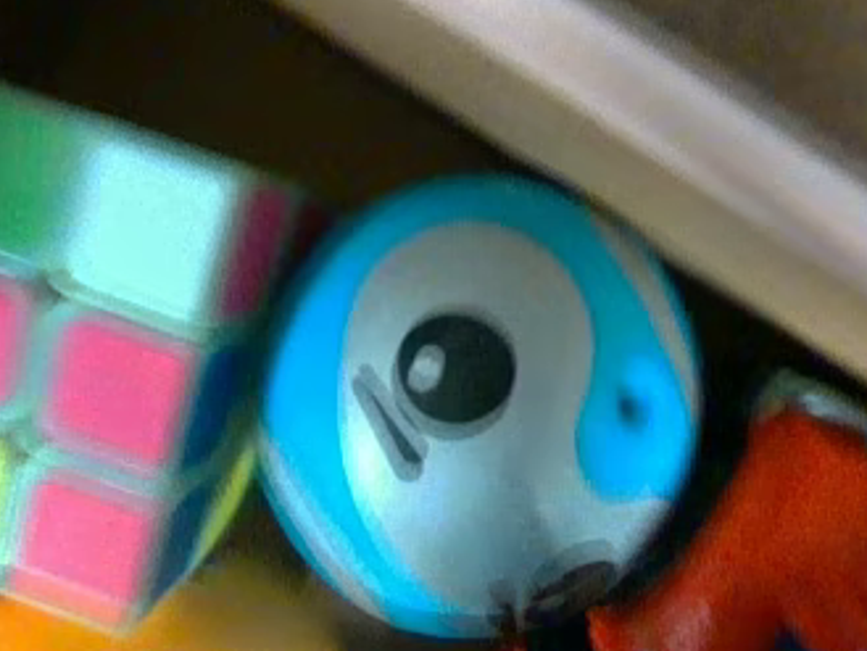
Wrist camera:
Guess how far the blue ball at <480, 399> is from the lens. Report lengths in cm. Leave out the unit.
9.4
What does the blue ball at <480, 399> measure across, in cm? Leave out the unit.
4.9
